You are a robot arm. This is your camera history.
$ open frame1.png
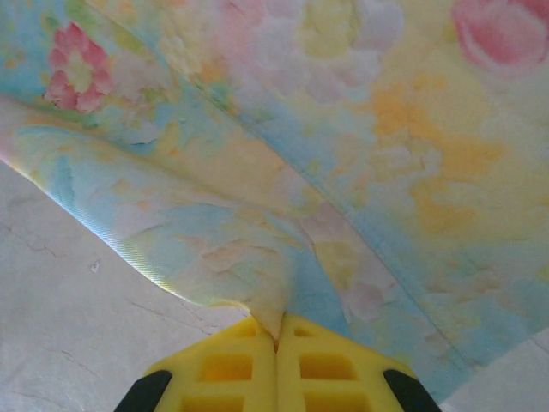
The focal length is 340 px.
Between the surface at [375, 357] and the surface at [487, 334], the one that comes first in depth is the surface at [375, 357].
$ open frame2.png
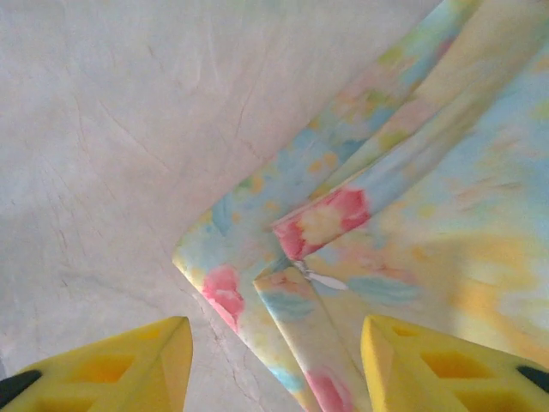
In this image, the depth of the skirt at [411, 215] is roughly 16.6 cm.
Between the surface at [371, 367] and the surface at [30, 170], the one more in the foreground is the surface at [371, 367].
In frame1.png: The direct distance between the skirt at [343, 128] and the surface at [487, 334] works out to 9.8 cm.
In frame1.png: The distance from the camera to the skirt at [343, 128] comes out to 14.3 cm.
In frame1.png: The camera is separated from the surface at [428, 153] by 13.1 cm.
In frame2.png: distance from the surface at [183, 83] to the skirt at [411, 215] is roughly 16.7 cm
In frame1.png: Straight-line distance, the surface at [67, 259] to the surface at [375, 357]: 21.6 cm.
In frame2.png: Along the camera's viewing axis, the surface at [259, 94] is 20.8 cm out.
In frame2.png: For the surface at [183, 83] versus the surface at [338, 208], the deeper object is the surface at [183, 83].
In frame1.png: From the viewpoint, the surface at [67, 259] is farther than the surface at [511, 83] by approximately 9.9 cm.
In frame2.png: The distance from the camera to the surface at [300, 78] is 20.1 cm.
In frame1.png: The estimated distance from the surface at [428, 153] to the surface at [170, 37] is 13.3 cm.
